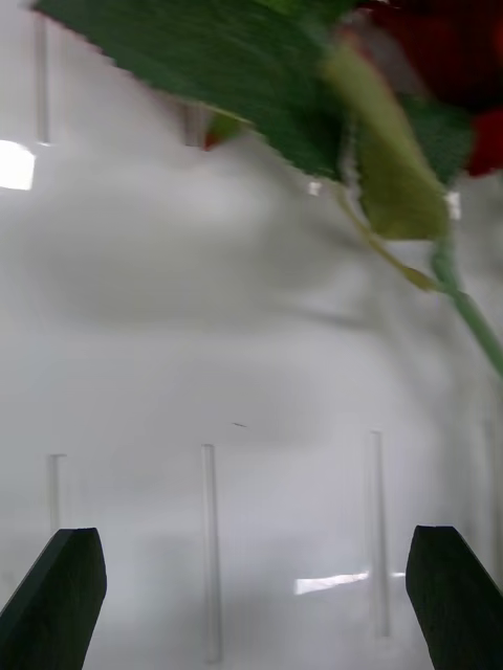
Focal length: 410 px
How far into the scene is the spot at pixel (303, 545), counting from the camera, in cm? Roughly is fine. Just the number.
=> 14
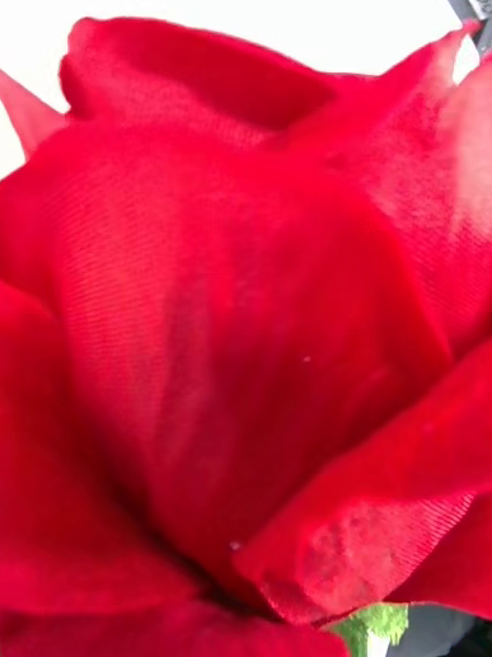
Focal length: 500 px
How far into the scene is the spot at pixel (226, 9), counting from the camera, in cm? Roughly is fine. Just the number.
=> 23
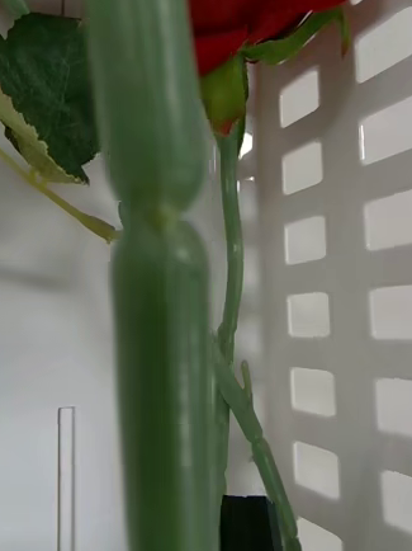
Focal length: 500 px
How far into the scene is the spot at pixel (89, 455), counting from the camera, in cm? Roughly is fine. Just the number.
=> 15
